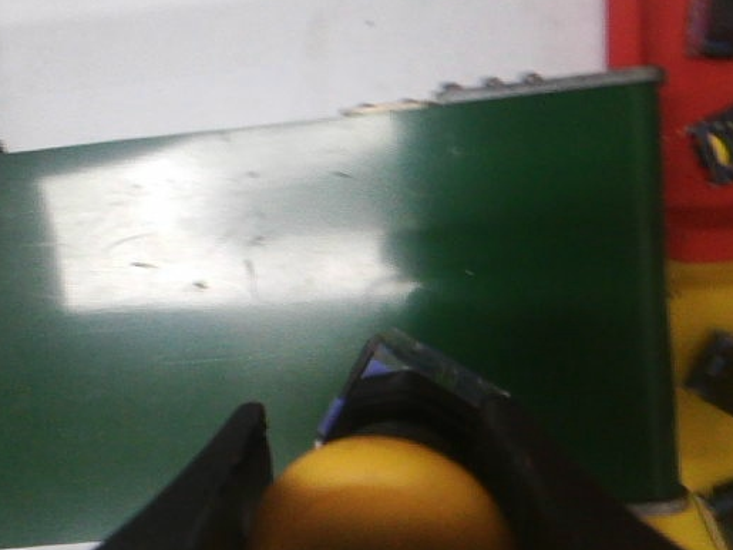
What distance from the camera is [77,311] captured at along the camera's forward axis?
25.9cm

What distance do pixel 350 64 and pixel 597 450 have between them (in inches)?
7.60

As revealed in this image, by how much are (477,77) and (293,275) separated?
5.16 inches

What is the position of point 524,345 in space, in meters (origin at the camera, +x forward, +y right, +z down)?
(0.245, 0.055, 0.025)

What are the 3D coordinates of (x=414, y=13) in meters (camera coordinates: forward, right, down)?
(0.314, 0.022, -0.117)

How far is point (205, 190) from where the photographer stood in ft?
0.830

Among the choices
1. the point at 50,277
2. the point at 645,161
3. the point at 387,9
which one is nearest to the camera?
the point at 645,161

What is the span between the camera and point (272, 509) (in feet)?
0.292

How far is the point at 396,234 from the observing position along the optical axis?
0.248 metres

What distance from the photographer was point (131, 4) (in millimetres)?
327

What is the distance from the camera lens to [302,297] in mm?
252

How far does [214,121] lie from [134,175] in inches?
3.10

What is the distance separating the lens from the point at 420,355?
5.78 inches

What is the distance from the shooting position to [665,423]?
241 millimetres

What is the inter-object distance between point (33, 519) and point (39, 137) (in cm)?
17.2

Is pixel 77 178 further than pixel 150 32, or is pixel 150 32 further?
pixel 150 32

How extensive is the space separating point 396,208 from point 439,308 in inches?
1.51

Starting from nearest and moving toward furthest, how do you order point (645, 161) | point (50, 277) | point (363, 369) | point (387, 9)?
1. point (363, 369)
2. point (645, 161)
3. point (50, 277)
4. point (387, 9)

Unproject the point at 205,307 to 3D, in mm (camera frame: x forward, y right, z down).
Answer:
(255, -58, 12)

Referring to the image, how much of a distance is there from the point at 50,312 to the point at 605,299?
0.654 feet

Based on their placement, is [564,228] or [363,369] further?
[564,228]

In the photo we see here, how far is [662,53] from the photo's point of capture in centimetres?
29.9

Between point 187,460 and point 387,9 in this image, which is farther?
point 387,9
